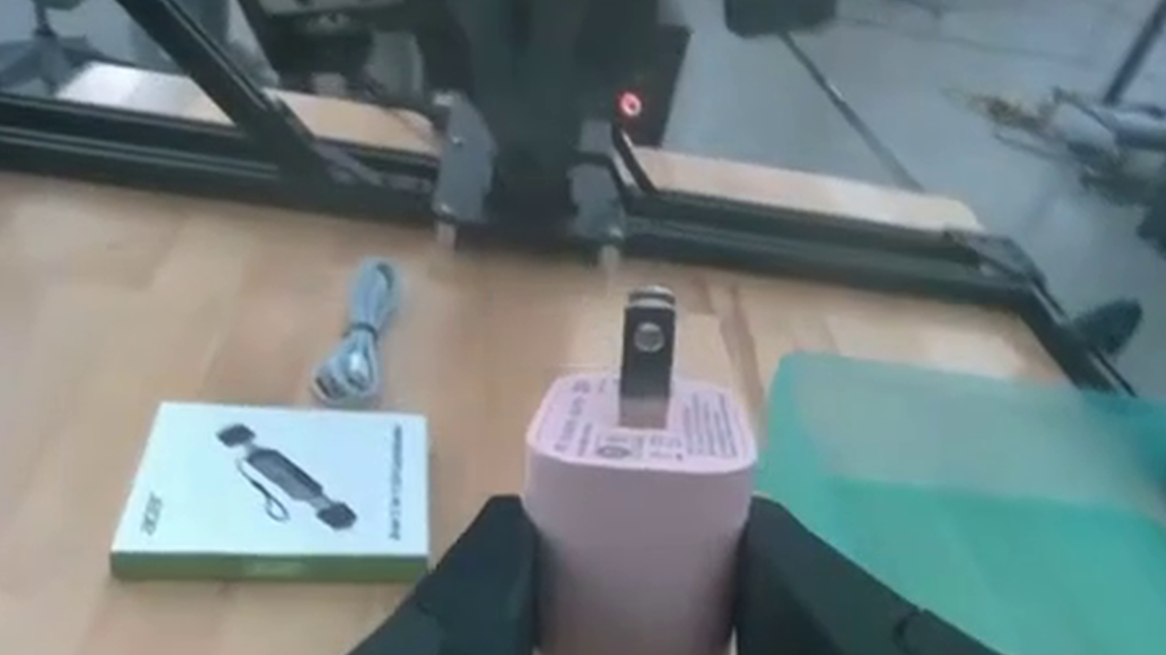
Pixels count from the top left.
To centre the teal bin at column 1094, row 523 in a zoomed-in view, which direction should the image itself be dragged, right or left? left
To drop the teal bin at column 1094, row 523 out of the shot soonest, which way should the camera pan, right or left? left
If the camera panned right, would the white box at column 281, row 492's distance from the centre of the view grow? yes
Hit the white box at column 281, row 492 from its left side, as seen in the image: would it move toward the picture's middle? yes
